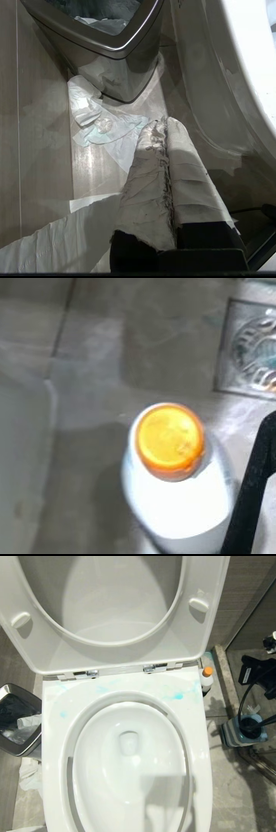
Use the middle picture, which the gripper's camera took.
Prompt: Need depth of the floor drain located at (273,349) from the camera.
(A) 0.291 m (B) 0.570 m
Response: B

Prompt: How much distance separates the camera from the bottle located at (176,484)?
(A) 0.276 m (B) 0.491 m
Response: A

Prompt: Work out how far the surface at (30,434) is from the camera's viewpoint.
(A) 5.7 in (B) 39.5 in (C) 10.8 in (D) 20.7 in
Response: D

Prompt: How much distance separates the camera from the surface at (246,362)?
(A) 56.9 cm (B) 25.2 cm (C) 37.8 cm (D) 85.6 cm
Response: A

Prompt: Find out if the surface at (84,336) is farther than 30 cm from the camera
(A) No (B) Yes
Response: B

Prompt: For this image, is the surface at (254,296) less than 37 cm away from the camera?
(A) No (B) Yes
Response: A

